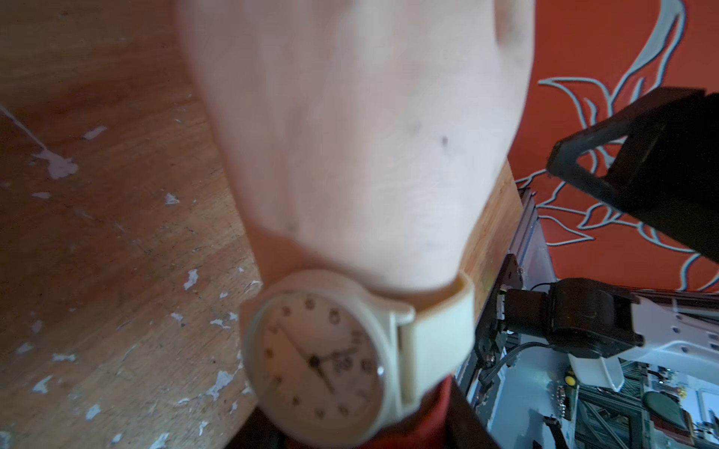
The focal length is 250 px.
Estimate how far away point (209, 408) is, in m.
0.146
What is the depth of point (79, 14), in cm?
12.7
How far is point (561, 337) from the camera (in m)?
0.343
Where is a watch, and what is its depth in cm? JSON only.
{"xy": [348, 356], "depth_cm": 5.0}
